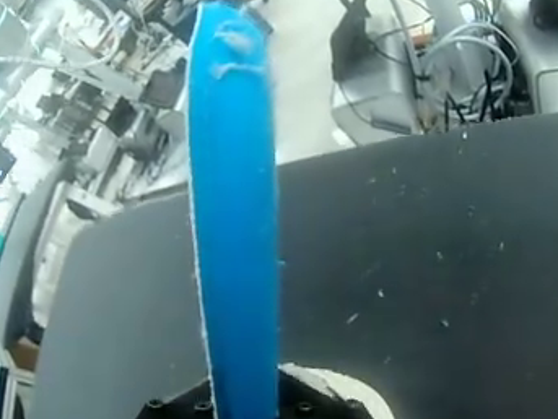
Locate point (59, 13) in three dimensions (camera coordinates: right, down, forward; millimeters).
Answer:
(-1124, -1100, 1342)

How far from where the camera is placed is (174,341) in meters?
0.240

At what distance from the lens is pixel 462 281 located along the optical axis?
141mm

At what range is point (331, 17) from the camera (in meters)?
1.819

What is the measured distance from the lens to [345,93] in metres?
0.903

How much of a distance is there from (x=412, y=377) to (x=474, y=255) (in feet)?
0.207

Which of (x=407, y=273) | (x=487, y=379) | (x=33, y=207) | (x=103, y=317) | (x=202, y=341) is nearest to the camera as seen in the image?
(x=487, y=379)

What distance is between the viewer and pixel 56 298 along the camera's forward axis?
18.81 inches

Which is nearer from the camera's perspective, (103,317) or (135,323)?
(135,323)

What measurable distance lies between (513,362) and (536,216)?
68 mm

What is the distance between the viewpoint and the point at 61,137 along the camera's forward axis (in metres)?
3.106

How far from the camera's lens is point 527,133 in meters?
0.148

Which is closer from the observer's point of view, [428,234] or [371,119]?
[428,234]

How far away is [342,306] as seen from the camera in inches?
6.83

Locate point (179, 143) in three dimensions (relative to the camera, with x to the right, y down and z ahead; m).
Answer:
(-0.589, -0.407, 1.995)

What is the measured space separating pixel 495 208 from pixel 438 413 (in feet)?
0.324

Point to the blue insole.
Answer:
(233, 255)

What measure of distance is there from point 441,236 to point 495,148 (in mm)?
59
